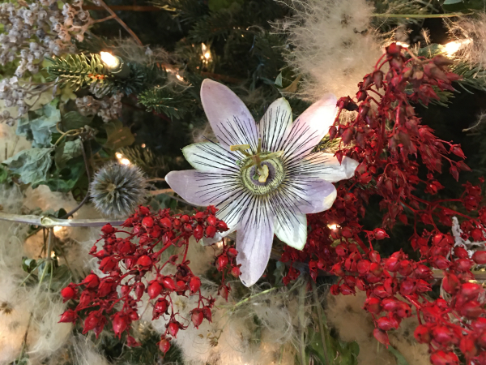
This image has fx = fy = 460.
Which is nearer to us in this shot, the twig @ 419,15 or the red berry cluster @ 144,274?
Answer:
The red berry cluster.
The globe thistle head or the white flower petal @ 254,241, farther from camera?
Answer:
The globe thistle head.
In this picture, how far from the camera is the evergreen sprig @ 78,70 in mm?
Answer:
Roughly 251 millimeters.
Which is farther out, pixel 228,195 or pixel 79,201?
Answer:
Pixel 79,201.
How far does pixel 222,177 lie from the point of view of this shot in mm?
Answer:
Roughly 239 millimeters.
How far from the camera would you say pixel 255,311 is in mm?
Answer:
Roughly 259 millimeters.
